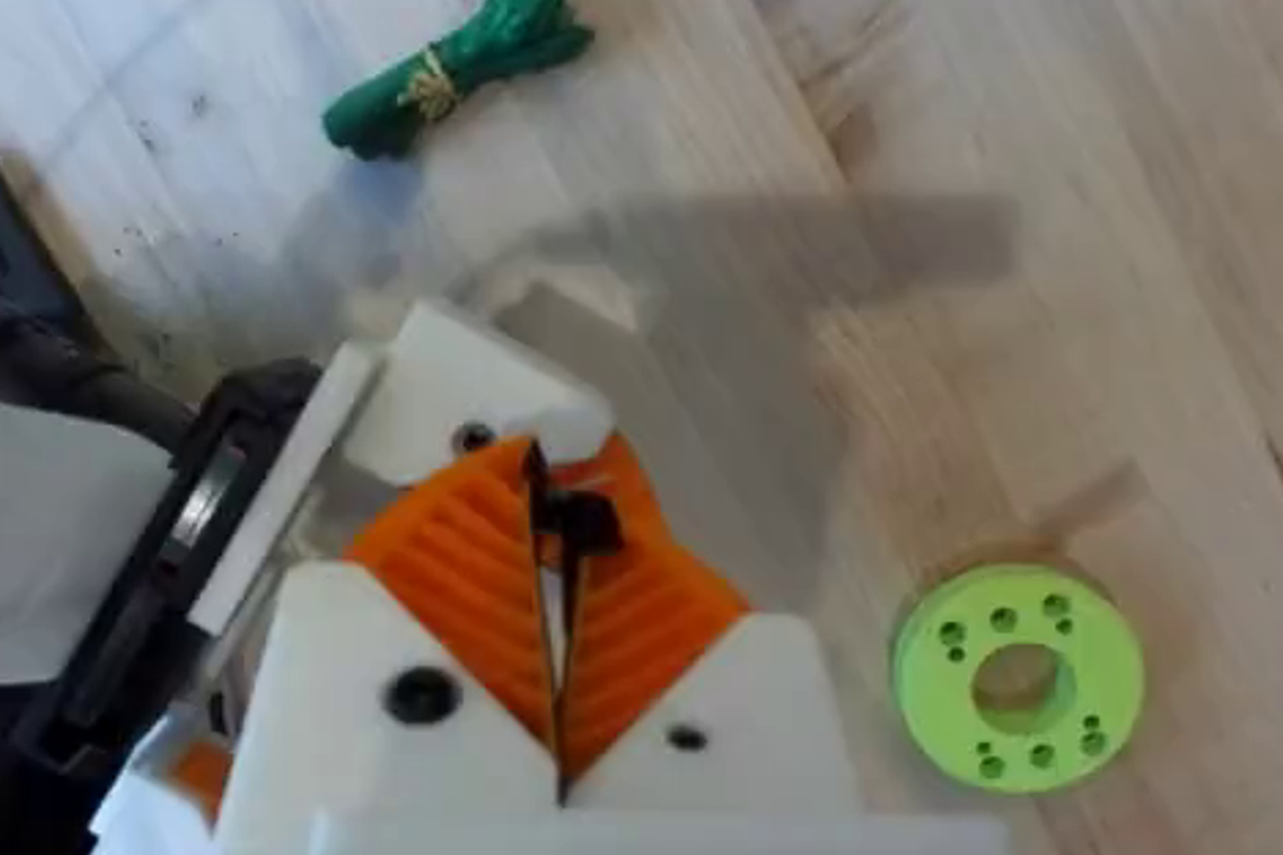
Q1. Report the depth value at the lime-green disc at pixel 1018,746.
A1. 382 millimeters

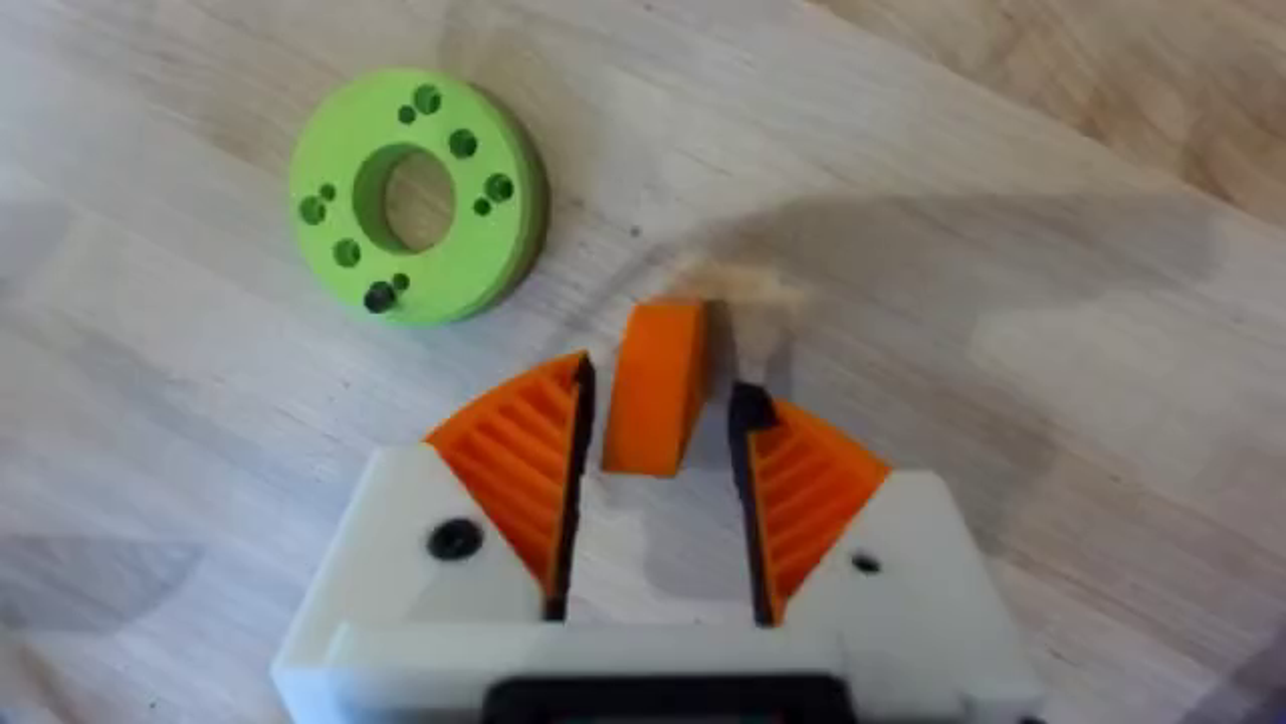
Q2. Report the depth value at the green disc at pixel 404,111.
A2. 251 millimeters

